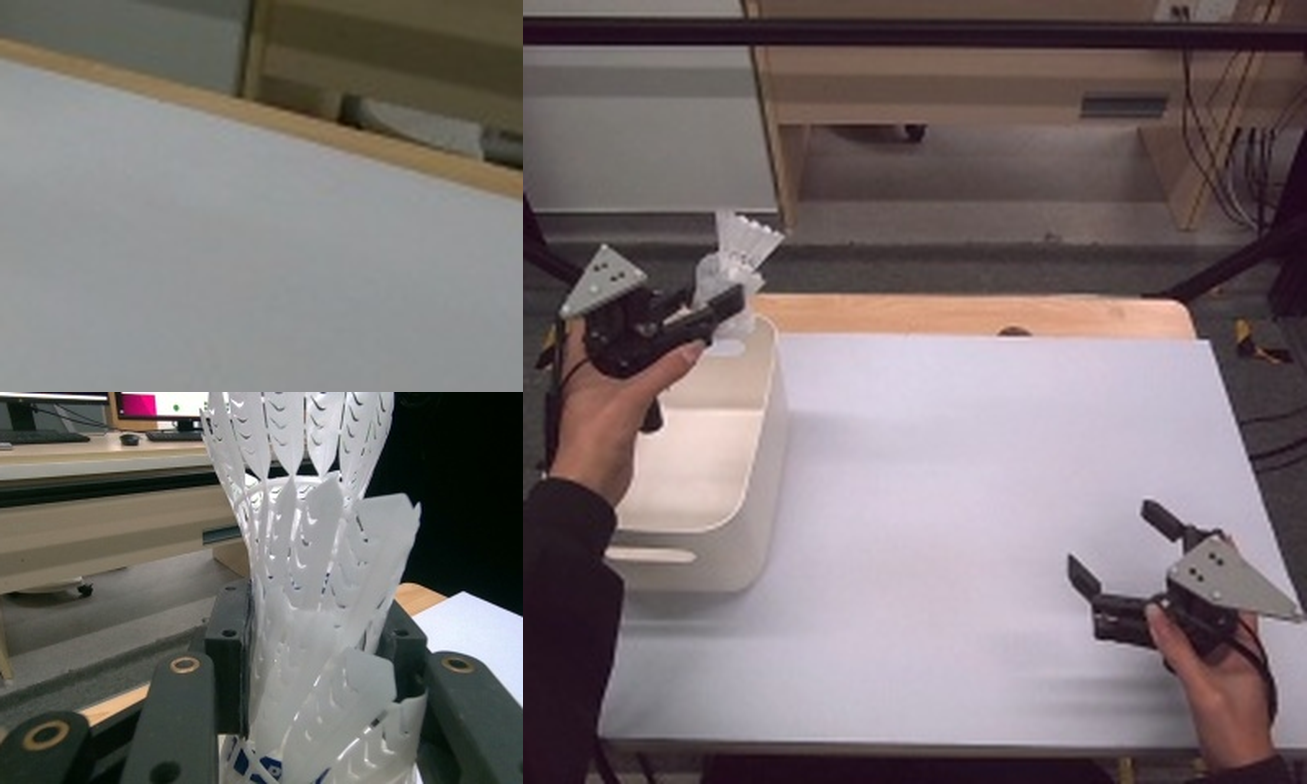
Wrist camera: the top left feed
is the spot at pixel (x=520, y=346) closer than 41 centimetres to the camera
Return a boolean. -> True
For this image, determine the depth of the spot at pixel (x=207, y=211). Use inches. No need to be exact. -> 15 inches.
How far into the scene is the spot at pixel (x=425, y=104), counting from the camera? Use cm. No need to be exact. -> 153 centimetres.
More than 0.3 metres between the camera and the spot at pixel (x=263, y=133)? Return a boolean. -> True
